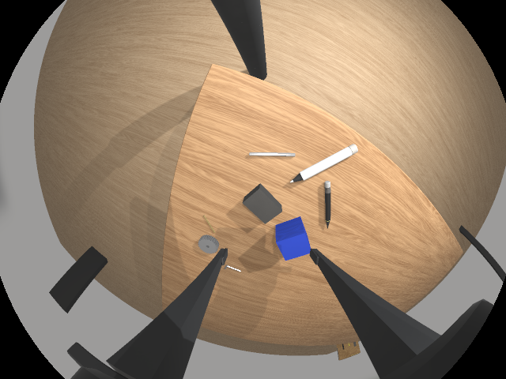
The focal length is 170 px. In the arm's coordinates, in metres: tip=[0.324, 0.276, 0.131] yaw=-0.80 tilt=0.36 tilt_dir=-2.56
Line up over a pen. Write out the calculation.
Pen: at (327, 202)
Going straight down, the gripper lands at: (270, 174)
Gap right in the image ≈ 0.100 m
Gap up in the image ≈ -0.040 m
Image right, in the arm's axes = (cos(yaw), sin(yaw)) = (cos(-0.80), sin(-0.80)) = (0.697, -0.717)
Image up, in the arm's axes = (-sin(yaw), cos(yaw)) = (0.717, 0.697)
Move = gap right × image right + gap up × image up = 0.100 × (0.697, -0.717) + (-0.040) × (0.717, 0.697) = (0.041, -0.100) m
Target = tip + move = (0.324, 0.276) + (0.041, -0.100) = (0.365, 0.176) m
Distance to move = √(0.041² + (-0.100)²) = 0.108 m
Lined up before moving (within 0.02 m)? 0.108 ≥ 0.02, so no
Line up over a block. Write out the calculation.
Block: at (262, 204)
Going straight down, the gripper lands at: (270, 174)
Gap right in the image ≈ -0.010 m
Gap up in the image ≈ -0.040 m
Image right, in the arm's axes = (cos(yaw), sin(yaw)) = (cos(-0.80), sin(-0.80)) = (0.697, -0.717)
Image up, in the arm's axes = (-sin(yaw), cos(yaw)) = (0.717, 0.697)
Move = gap right × image right + gap up × image up = -0.010 × (0.697, -0.717) + (-0.040) × (0.717, 0.697) = (-0.036, -0.021) m
Target = tip + move = (0.324, 0.276) + (-0.036, -0.021) = (0.288, 0.255) m
Distance to move = √((-0.036)² + (-0.021)²) = 0.042 m
Lined up before moving (within 0.02 m)? 0.042 ≥ 0.02, so no
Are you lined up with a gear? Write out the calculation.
Gear: at (208, 244)
Going straight down, the gripper lands at: (270, 174)
Gap right in the image ≈ -0.116 m
Gap up in the image ≈ -0.147 m
Image right, in the arm's axes = (cos(yaw), sin(yaw)) = (cos(-0.80), sin(-0.80)) = (0.697, -0.717)
Image up, in the arm's axes = (-sin(yaw), cos(yaw)) = (0.717, 0.697)
Move = gap right × image right + gap up × image up = -0.116 × (0.697, -0.717) + (-0.147) × (0.717, 0.697) = (-0.186, -0.019) m
Target = tip + move = (0.324, 0.276) + (-0.186, -0.019) = (0.138, 0.257) m
Distance to move = √((-0.186)² + (-0.019)²) = 0.187 m
Lined up (within 0.02 m)? 0.187 ≥ 0.02, so no
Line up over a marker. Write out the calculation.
Marker: at (326, 163)
Going straight down, the gripper lands at: (270, 174)
Gap right in the image ≈ 0.082 m
Gap up in the image ≈ 0.027 m
Image right, in the arm's axes = (cos(yaw), sin(yaw)) = (cos(-0.80), sin(-0.80)) = (0.697, -0.717)
Image up, in the arm's axes = (-sin(yaw), cos(yaw)) = (0.717, 0.697)
Move = gap right × image right + gap up × image up = 0.082 × (0.697, -0.717) + 0.027 × (0.717, 0.697) = (0.077, -0.040) m
Target = tip + move = (0.324, 0.276) + (0.077, -0.040) = (0.401, 0.236) m
Distance to move = √(0.077² + (-0.040)²) = 0.087 m
Lined up before moving (within 0.02 m)? 0.087 ≥ 0.02, so no
